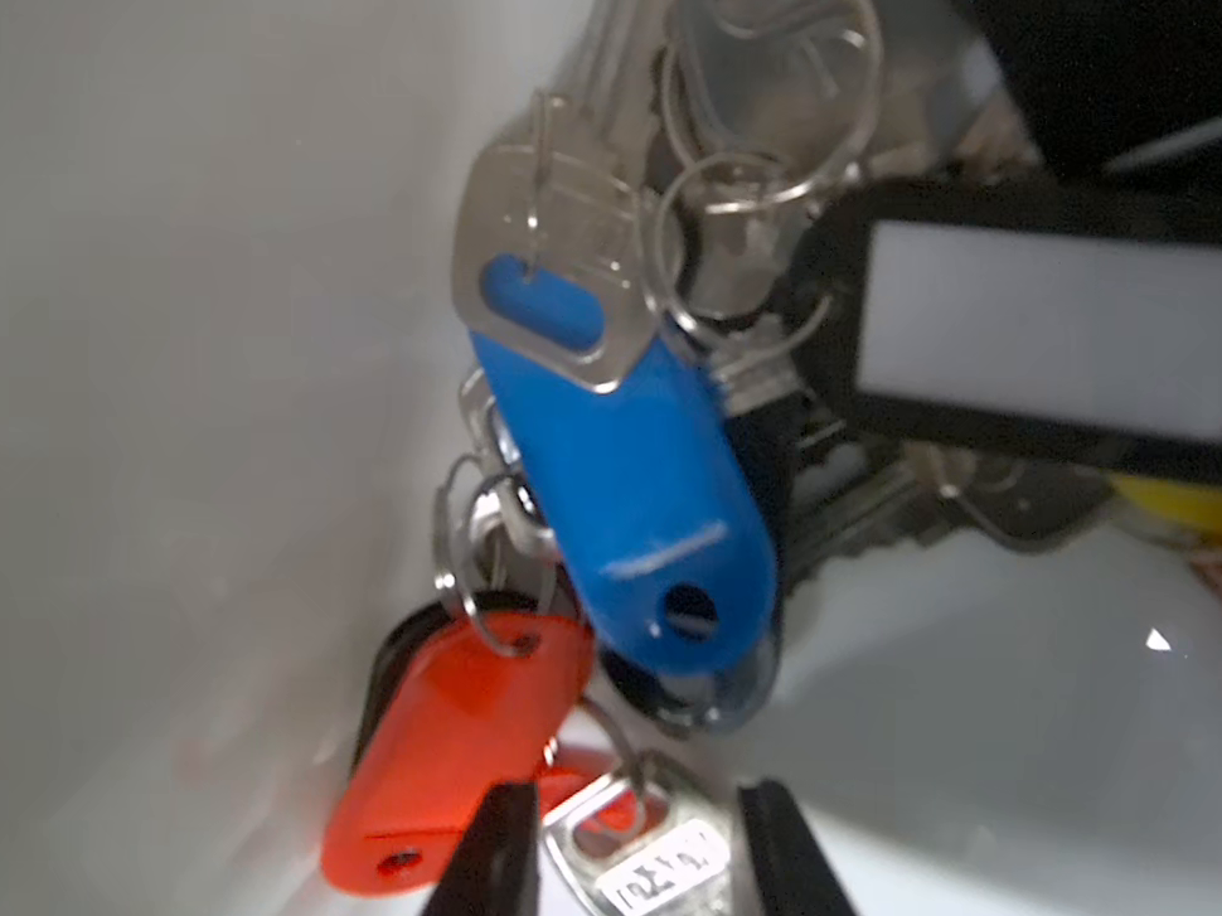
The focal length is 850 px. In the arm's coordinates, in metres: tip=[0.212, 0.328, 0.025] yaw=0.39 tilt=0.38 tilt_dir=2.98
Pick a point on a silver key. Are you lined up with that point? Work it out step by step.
Silver key: at (654, 868)
Where the gripper would land: (633, 763)
Offset right in the image ~ 0.003 m
Offset up in the image ~ -0.014 m
Image right, in the arm's axes = (cos(yaw), sin(yaw)) = (cos(0.39), sin(0.39)) = (0.925, 0.380)
Image up, in the arm's axes = (-sin(yaw), cos(yaw)) = (-0.380, 0.925)
Move = offset right * image right + offset up * image up = 0.003 * (0.925, 0.380) + (-0.014) * (-0.380, 0.925) = (0.008, -0.012) m
Target = tip + move = (0.212, 0.328) + (0.008, -0.012) = (0.220, 0.316) m
Length of the move = sqrt(0.008**2 + (-0.012)**2) = 0.014 m
Lined up (within 0.02 m)? 0.014 < 0.02, so yes
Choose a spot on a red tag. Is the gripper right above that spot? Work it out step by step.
Red tag: at (451, 750)
Where the gripper would land: (633, 763)
Offset right in the image ~ -0.018 m
Offset up in the image ~ 0.005 m
Image right, in the arm's axes = (cos(yaw), sin(yaw)) = (cos(0.39), sin(0.39)) = (0.925, 0.380)
Image up, in the arm's axes = (-sin(yaw), cos(yaw)) = (-0.380, 0.925)
Move = offset right * image right + offset up * image up = -0.018 * (0.925, 0.380) + 0.005 * (-0.380, 0.925) = (-0.019, -0.002) m
Target = tip + move = (0.212, 0.328) + (-0.019, -0.002) = (0.193, 0.326) m
Length of the move = sqrt((-0.019)**2 + (-0.002)**2) = 0.019 m
Lined up (within 0.02 m)? 0.019 < 0.02, so yes
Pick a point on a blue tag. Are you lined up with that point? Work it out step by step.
Blue tag: at (620, 503)
Where the gripper would land: (633, 763)
Offset right in the image ~ 0.001 m
Offset up in the image ~ 0.036 m
Image right, in the arm's axes = (cos(yaw), sin(yaw)) = (cos(0.39), sin(0.39)) = (0.925, 0.380)
Image up, in the arm's axes = (-sin(yaw), cos(yaw)) = (-0.380, 0.925)
Move = offset right * image right + offset up * image up = 0.001 * (0.925, 0.380) + 0.036 * (-0.380, 0.925) = (-0.013, 0.034) m
Target = tip + move = (0.212, 0.328) + (-0.013, 0.034) = (0.199, 0.362) m
Length of the move = sqrt((-0.013)**2 + 0.034**2) = 0.036 m
Lined up (within 0.02 m)? 0.036 >= 0.02, so no
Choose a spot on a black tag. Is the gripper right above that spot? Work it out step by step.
Black tag: at (1063, 344)
Where the gripper would land: (633, 763)
Offset right in the image ~ 0.039 m
Offset up in the image ~ 0.056 m
Image right, in the arm's axes = (cos(yaw), sin(yaw)) = (cos(0.39), sin(0.39)) = (0.925, 0.380)
Image up, in the arm's axes = (-sin(yaw), cos(yaw)) = (-0.380, 0.925)
Move = offset right * image right + offset up * image up = 0.039 * (0.925, 0.380) + 0.056 * (-0.380, 0.925) = (0.015, 0.067) m
Target = tip + move = (0.212, 0.328) + (0.015, 0.067) = (0.227, 0.395) m
Length of the move = sqrt(0.015**2 + 0.067**2) = 0.069 m
Lined up (within 0.02 m)? 0.069 >= 0.02, so no
